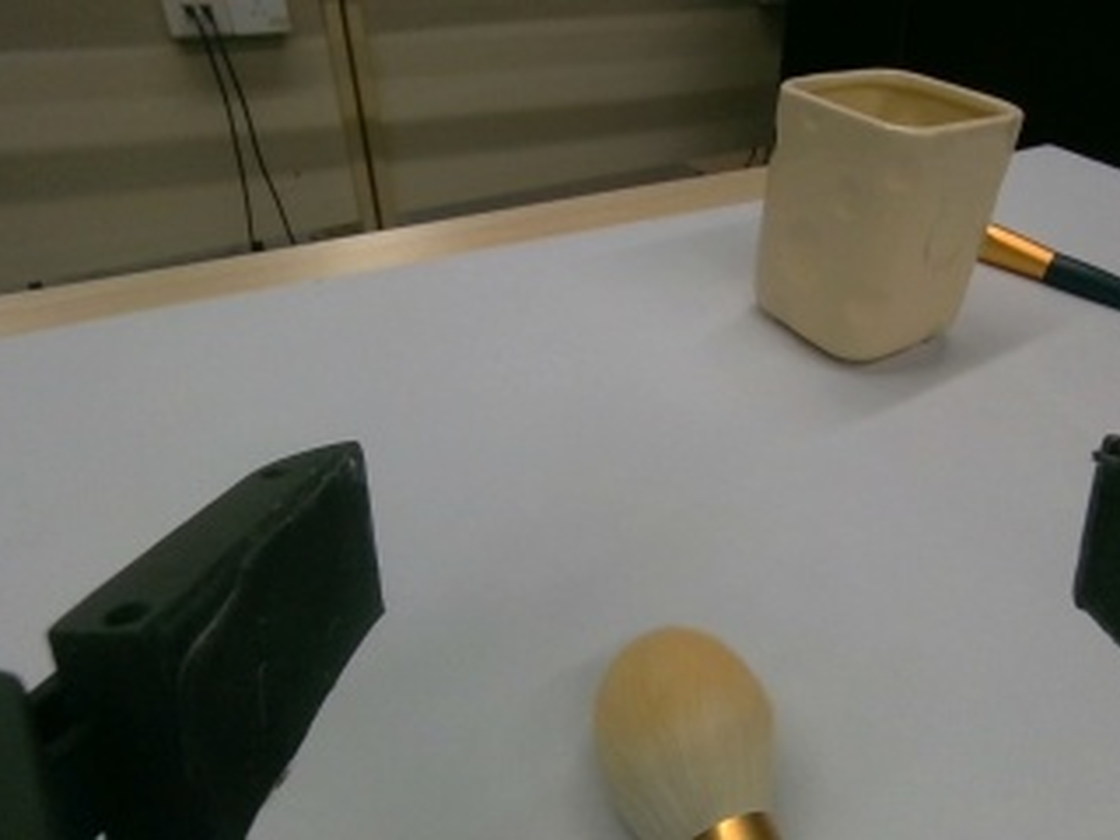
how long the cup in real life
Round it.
Around 0.14 m long.

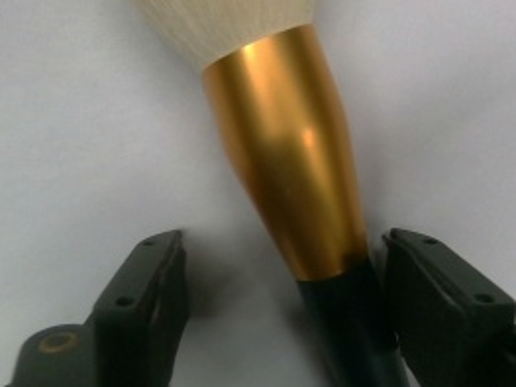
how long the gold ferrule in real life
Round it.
Around 0.04 m long.

